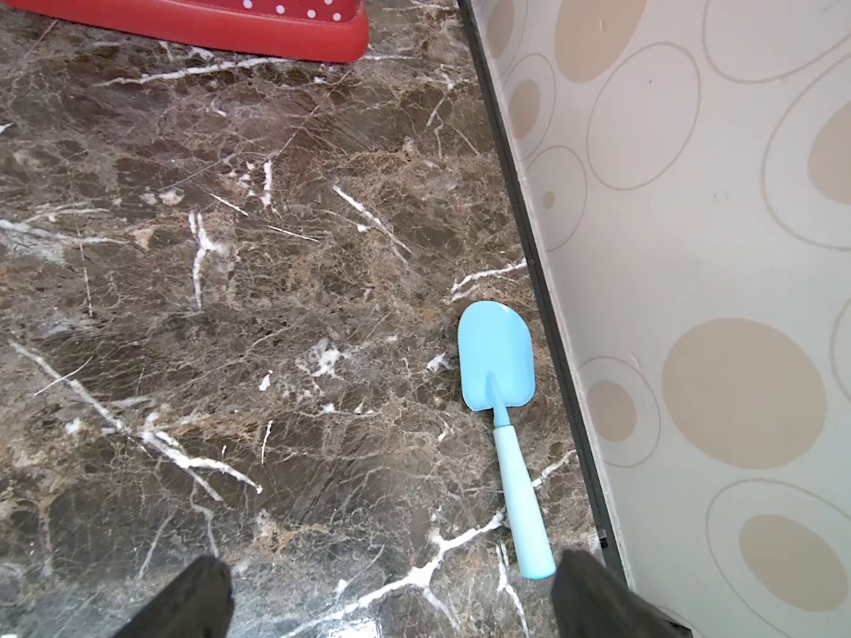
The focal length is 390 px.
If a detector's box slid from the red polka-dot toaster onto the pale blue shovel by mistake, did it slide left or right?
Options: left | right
right
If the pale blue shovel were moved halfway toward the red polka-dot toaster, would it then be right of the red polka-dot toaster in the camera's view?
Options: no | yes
yes
